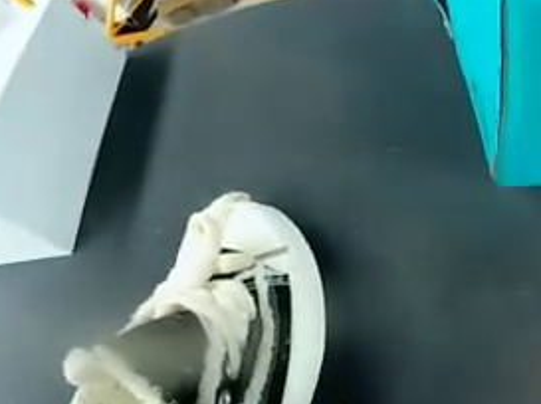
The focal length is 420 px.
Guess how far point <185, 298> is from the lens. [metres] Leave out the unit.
0.20
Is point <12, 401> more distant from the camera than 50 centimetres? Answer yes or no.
no
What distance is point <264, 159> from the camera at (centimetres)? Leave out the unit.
34
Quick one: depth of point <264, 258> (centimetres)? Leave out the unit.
24
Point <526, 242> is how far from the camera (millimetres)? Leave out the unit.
232
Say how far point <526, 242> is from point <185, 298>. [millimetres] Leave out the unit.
213
